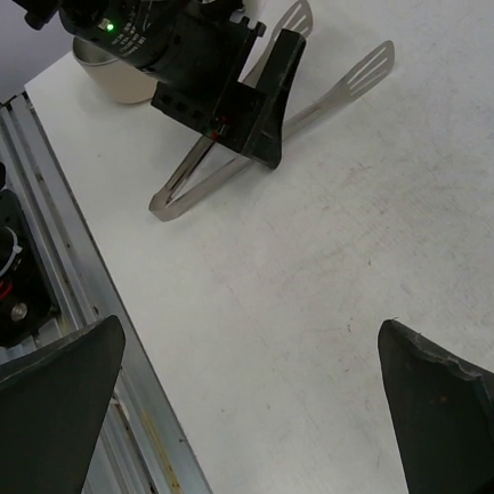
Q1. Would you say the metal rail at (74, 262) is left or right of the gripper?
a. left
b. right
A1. a. left

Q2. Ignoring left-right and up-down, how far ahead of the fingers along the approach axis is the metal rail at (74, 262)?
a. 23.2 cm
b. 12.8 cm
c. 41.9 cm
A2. a. 23.2 cm

